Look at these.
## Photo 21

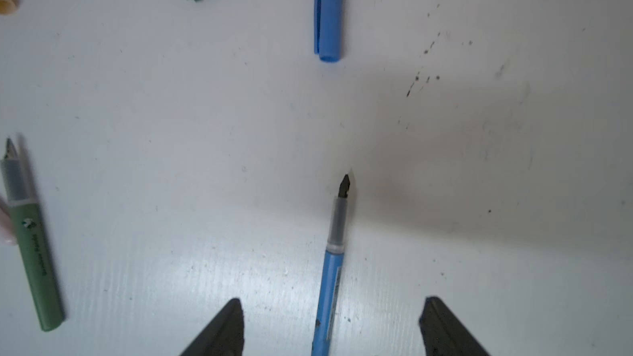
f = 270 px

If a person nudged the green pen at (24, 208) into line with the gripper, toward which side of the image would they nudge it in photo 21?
right
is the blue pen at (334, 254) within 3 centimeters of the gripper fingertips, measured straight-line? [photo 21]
no
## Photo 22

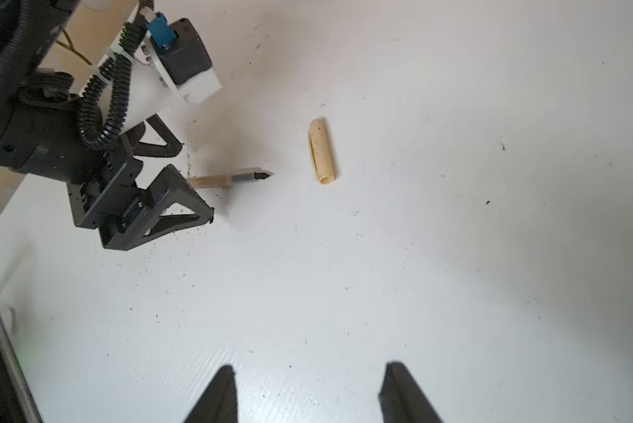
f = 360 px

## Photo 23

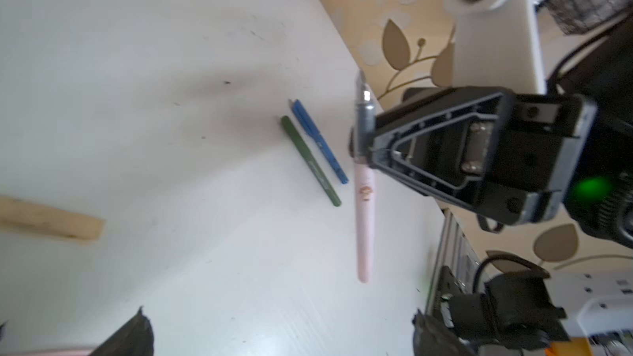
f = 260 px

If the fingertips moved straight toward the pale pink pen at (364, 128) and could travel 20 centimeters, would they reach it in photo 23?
yes
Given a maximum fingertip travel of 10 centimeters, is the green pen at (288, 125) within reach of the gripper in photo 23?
no
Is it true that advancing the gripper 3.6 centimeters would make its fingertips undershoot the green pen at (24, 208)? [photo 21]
yes
